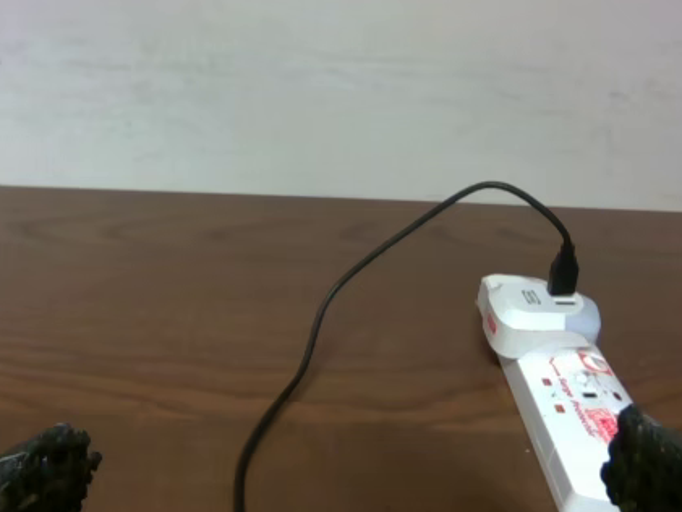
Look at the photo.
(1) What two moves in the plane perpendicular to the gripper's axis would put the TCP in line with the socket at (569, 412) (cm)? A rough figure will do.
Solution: right: 13 cm, then down: 12 cm
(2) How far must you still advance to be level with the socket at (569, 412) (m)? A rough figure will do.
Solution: 0.17 m
